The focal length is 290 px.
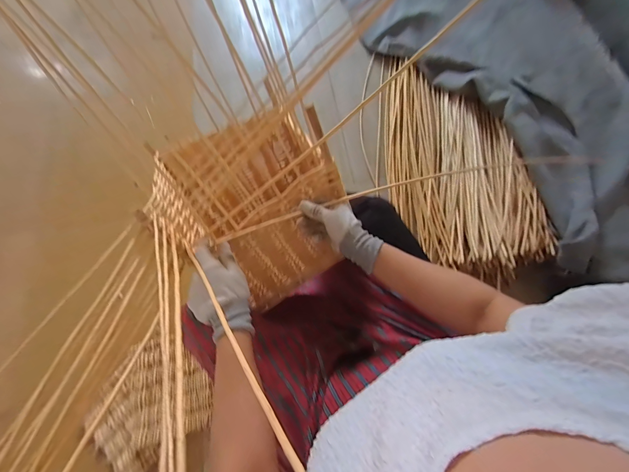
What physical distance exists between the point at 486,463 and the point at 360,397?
0.148 metres

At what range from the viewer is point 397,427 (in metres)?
0.249

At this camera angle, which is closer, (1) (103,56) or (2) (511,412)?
(2) (511,412)

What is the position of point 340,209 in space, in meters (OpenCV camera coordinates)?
(0.048, -0.048, 0.529)

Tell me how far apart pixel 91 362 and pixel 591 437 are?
1.503 ft

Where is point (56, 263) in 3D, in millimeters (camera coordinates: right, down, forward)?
(-849, 90, 965)

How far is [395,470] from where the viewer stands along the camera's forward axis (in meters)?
0.213

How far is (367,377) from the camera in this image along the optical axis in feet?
1.555

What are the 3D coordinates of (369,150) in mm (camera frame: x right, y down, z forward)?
(211, -325, 1117)

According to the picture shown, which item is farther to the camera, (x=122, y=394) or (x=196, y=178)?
(x=122, y=394)

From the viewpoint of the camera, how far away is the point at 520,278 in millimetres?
919

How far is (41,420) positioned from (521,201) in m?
1.150

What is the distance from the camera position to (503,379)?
24.3cm

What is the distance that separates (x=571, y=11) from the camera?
4.379 ft

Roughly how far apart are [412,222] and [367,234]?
0.564 m

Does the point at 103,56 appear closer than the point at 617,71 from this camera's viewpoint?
No

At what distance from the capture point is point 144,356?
0.873 meters

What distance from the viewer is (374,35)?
1301mm

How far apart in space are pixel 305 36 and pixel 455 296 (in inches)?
53.21

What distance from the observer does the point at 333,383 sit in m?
0.516

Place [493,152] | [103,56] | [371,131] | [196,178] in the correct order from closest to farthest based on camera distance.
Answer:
[196,178] < [493,152] < [371,131] < [103,56]

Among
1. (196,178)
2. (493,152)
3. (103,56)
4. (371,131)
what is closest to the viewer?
(196,178)

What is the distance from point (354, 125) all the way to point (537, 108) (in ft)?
2.049
